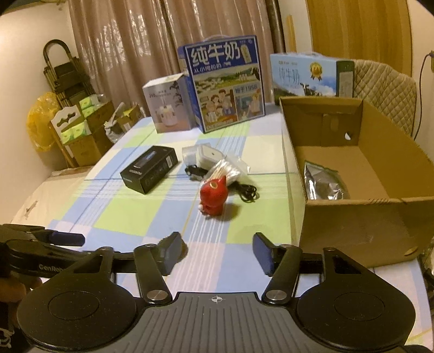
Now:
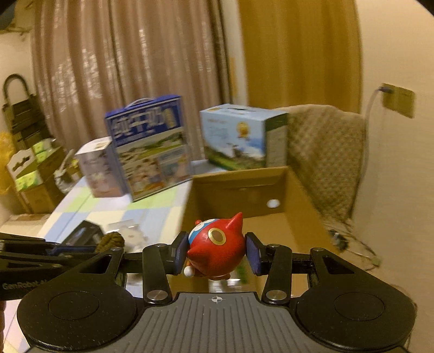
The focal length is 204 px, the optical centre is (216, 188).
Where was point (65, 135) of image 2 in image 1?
[112, 92]
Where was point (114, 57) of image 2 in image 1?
[164, 16]
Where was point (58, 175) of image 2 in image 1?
[108, 125]
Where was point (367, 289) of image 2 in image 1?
on the gripper
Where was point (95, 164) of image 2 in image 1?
[164, 96]
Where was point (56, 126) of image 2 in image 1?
[101, 85]
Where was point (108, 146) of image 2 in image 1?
[180, 78]
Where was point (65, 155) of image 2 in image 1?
[115, 108]
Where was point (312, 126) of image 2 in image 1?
[371, 81]
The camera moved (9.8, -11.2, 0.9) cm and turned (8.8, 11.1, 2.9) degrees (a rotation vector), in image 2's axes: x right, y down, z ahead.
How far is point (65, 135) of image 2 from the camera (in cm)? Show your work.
Same point in image 1: (112, 92)
Lens distortion: too large to triangulate
Depth ~ 149.9 cm
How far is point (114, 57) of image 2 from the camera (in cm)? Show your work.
Same point in image 1: (164, 16)
Lens distortion: too large to triangulate
Depth ~ 117.2 cm
